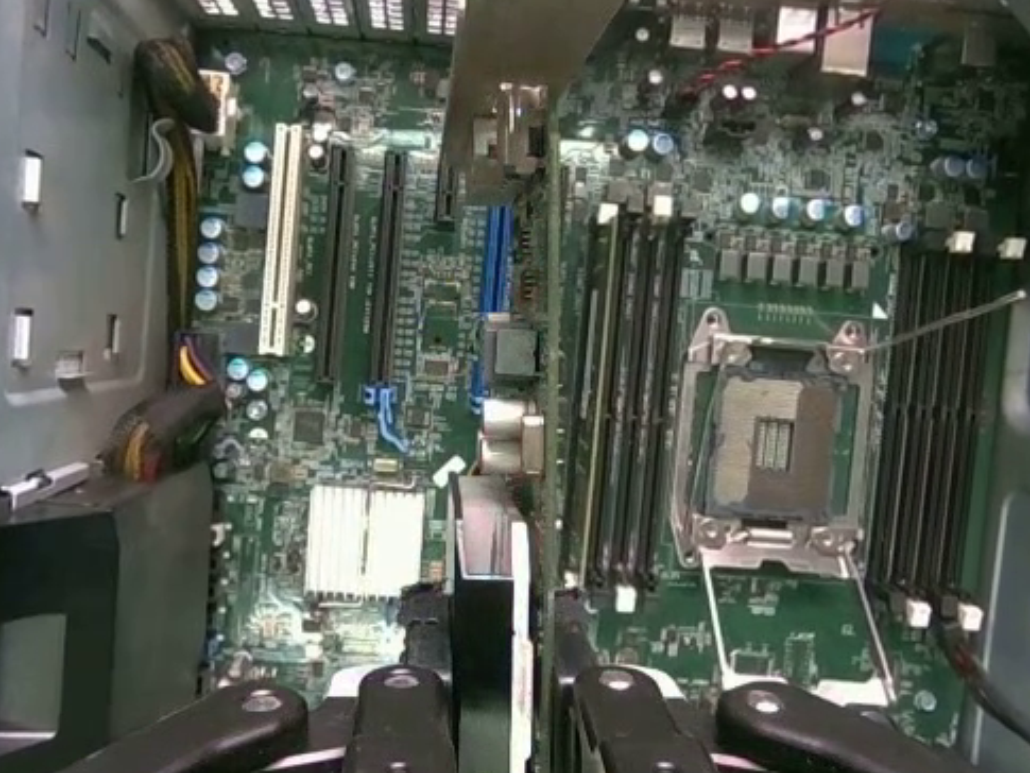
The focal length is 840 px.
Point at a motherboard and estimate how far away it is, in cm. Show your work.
Pixel: (661, 342)
Edges: (183, 336), (997, 391)
Span in pixels = √((997 - 183)² + (391 - 336)²) = 816 px
Physical span ≈ 31.7 cm
Distance from the camera = focal length · physical span / span in pixels = 840 · 31.7 / 816 = 32.6 cm
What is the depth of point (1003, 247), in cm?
31.1
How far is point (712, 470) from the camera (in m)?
0.33
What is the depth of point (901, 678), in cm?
33.6
